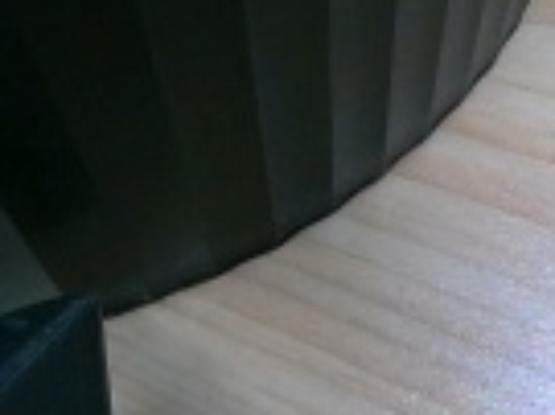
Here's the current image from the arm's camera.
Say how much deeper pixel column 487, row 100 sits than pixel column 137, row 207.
about 3.3 cm
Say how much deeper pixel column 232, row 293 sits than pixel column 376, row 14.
about 2.2 cm
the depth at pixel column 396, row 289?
about 11.1 cm
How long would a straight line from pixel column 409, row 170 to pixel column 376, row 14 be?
about 3.4 cm
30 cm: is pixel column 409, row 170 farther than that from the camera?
no
